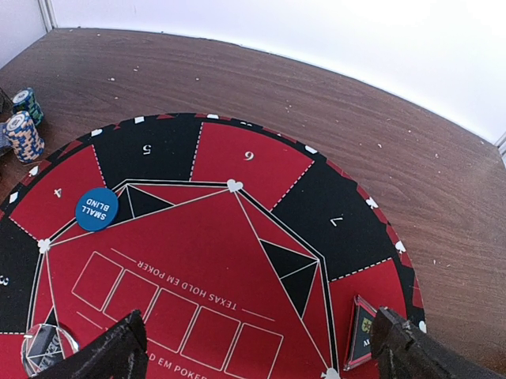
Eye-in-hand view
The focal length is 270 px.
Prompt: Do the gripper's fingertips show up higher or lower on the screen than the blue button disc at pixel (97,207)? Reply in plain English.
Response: In the image, the gripper's fingertips appear lower than the blue button disc at pixel (97,207).

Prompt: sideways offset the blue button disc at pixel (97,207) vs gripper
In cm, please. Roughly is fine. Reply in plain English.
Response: The left-right offset of the blue button disc at pixel (97,207) with respect to the end effector is 16 cm left.

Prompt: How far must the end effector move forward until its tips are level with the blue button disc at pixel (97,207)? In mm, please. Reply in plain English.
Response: Along where the gripper points, the separation between its tips and the blue button disc at pixel (97,207) is 143 mm.

